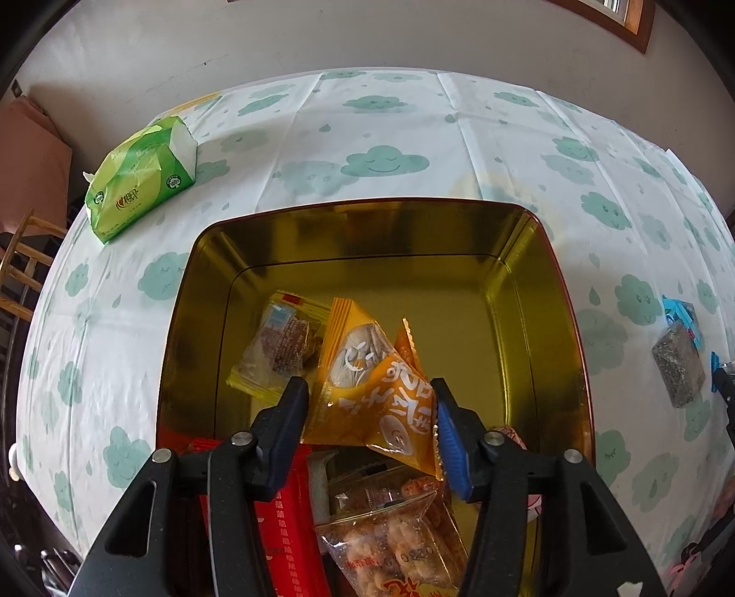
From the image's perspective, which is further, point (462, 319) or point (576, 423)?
point (462, 319)

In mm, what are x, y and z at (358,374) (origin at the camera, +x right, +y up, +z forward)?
(-3, -24, 106)

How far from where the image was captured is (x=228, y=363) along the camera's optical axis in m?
0.146

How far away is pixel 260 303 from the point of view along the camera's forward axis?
16.2cm

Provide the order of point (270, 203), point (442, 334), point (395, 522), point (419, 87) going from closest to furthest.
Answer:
point (395, 522)
point (442, 334)
point (270, 203)
point (419, 87)

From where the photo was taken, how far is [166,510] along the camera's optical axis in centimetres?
4.2

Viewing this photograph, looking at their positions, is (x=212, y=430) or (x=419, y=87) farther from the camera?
(x=419, y=87)

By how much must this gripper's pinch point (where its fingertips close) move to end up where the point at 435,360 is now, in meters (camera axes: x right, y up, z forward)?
(0.036, 0.010, 0.012)

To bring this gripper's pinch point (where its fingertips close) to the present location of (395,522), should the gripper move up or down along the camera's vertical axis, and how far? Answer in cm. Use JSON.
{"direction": "down", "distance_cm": 4.1}

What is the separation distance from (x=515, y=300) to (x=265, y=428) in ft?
0.465

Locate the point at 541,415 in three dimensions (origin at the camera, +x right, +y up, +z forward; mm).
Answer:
(89, -52, 117)

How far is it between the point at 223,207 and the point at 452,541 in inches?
10.40

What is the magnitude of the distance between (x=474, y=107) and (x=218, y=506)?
377 mm

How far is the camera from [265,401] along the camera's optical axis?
121 mm

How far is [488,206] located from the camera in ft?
0.392

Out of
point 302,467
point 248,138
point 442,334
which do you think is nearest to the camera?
point 302,467

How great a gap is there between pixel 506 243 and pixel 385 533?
0.152 m

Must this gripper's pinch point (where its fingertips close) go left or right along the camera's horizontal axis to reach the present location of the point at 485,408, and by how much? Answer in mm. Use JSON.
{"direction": "right", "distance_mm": 62}

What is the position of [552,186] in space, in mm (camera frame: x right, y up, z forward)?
(163, 110, 190)

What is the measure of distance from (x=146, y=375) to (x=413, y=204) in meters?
0.199

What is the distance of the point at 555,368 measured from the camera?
0.107m

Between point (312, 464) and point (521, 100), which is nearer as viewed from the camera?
point (312, 464)

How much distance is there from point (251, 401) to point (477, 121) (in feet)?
1.040

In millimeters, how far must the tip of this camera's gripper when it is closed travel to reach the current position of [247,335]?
76

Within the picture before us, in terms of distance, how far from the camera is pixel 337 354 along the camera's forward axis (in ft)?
0.366

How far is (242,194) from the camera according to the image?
20.4cm

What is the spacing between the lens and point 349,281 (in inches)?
6.37
